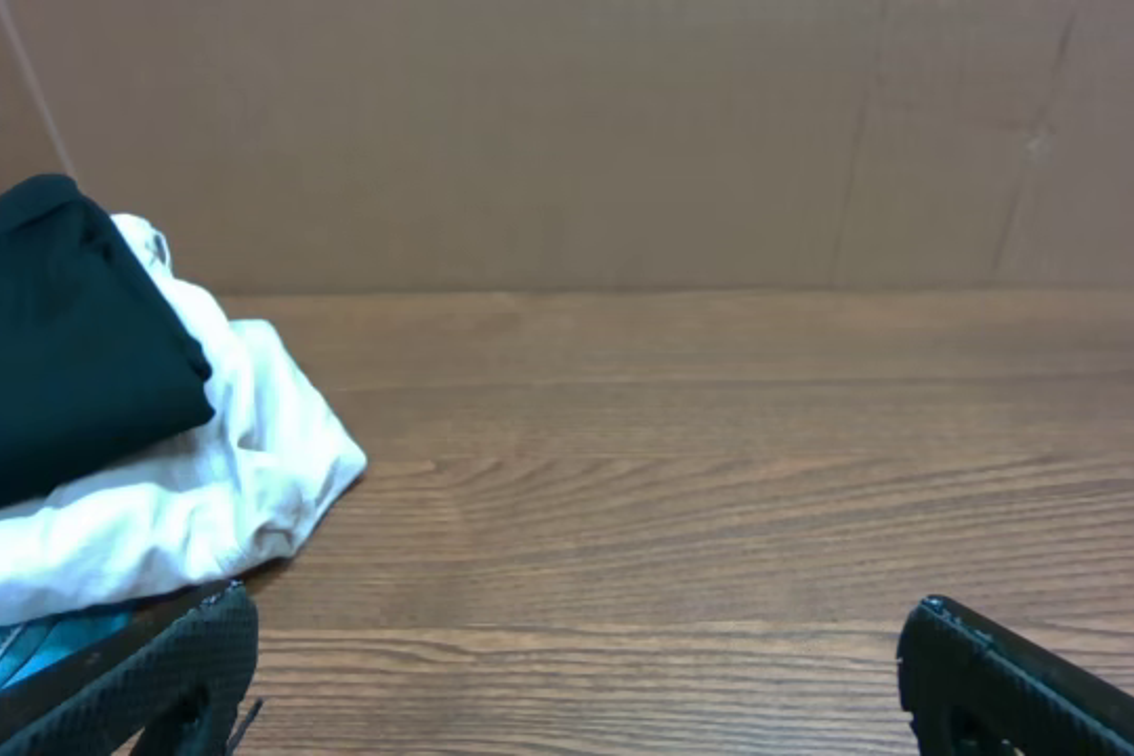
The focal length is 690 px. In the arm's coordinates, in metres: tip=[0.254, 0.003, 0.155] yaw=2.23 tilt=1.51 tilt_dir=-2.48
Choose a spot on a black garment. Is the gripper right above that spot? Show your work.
Black garment: pixel (61, 370)
Spot straight below the gripper: below the image
Gap right in the image ≈ -0.214 m
Gap up in the image ≈ 0.175 m
Image right, in the arm's axes = (cos(yaw), sin(yaw)) = (cos(2.23), sin(2.23)) = (-0.612, 0.790)
Image up, in the arm's axes = (-sin(yaw), cos(yaw)) = (-0.790, -0.612)
Move = gap right × image right + gap up × image up = -0.214 × (-0.612, 0.790) + 0.175 × (-0.790, -0.612) = (-0.007, -0.276) m
Goal = tip + move = (0.254, 0.003) + (-0.007, -0.276) = (0.247, -0.273) m
Length of the move = √((-0.007)² + (-0.276)²) = 0.276 m
Lined up (within 0.02 m)? 0.276 ≥ 0.02, so no
